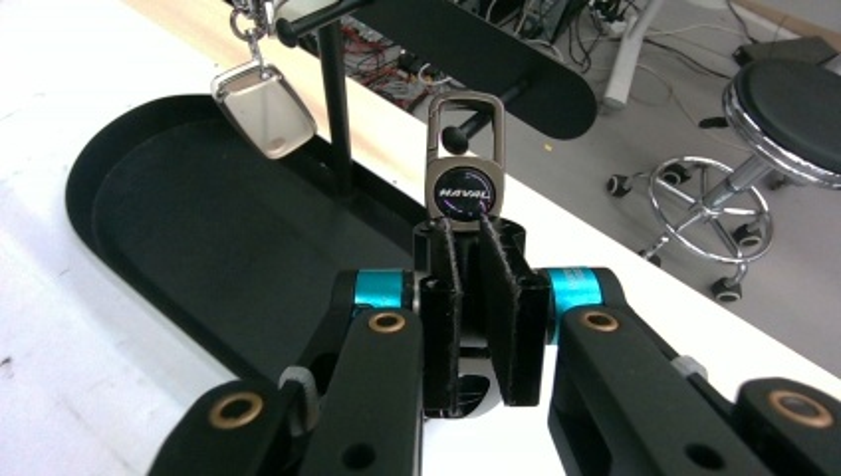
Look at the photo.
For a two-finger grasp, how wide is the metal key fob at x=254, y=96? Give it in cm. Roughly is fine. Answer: ~4 centimetres
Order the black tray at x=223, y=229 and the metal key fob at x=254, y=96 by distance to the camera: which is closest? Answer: The metal key fob
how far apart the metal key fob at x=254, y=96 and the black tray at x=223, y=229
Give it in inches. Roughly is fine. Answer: ~4 inches
